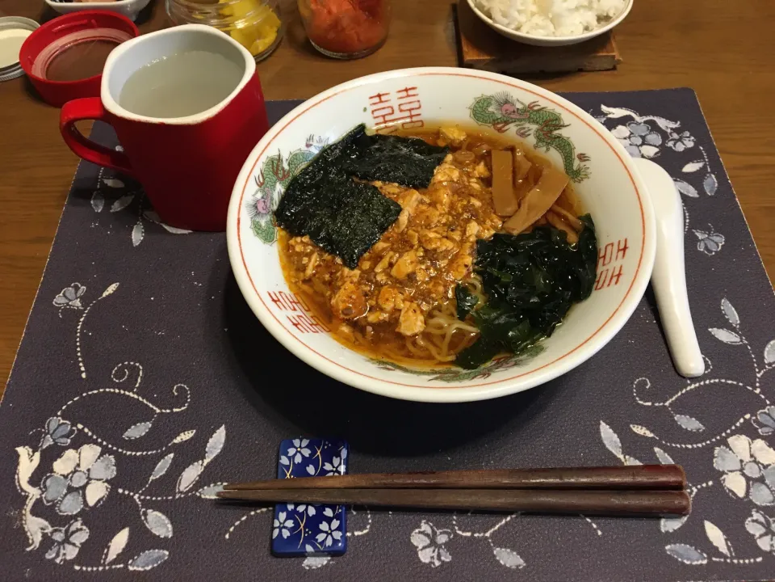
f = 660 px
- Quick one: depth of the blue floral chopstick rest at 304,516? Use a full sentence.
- The distance between the lens and the blue floral chopstick rest at 304,516 is 303 mm.
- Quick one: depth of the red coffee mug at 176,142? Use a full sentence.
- The distance between the lens and the red coffee mug at 176,142 is 334 mm.
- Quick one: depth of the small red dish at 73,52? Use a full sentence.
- The distance between the lens and the small red dish at 73,52 is 481 mm.
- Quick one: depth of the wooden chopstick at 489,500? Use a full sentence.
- The distance between the lens and the wooden chopstick at 489,500 is 294 mm.
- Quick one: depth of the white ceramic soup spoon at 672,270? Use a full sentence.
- The distance between the lens and the white ceramic soup spoon at 672,270 is 354 mm.
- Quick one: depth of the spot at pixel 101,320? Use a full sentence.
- The distance between the lens and the spot at pixel 101,320 is 367 mm.
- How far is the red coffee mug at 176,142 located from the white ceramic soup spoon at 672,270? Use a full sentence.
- The real-world distance between the red coffee mug at 176,142 and the white ceramic soup spoon at 672,270 is approximately 267 mm.
